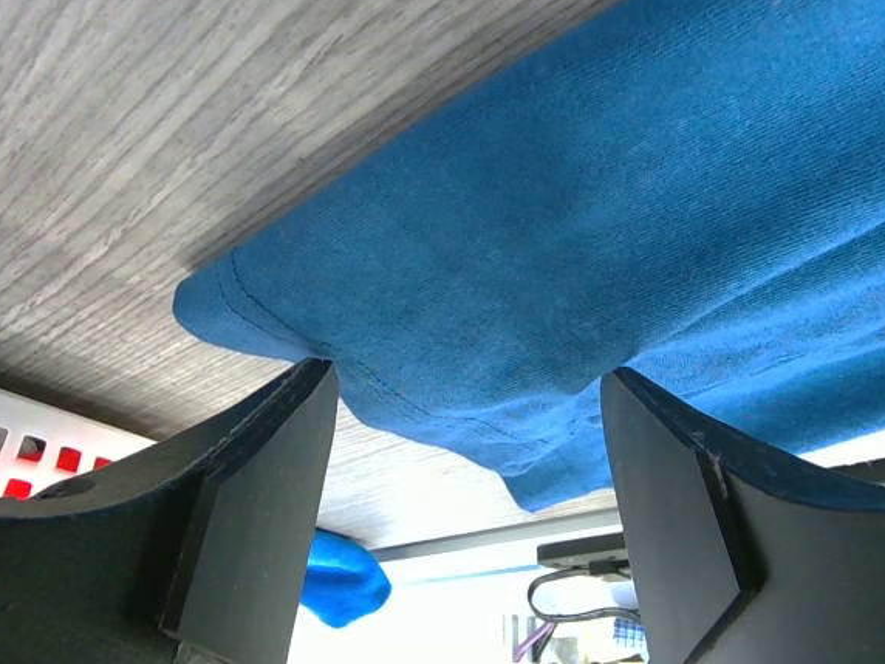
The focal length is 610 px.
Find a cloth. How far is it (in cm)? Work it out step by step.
Location: (347, 585)
Edge pixels: (331, 626), (358, 545)
Size in pixels = √((358 − 331)² + (626 − 545)²) = 85 px
Real size ≈ 5.5 cm
Distance from the camera = focal length × real size / size in pixels = 610 × 5.5 / 85 = 39.5 cm
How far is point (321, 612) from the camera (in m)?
0.377
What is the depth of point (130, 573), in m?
0.060
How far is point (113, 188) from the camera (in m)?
0.123
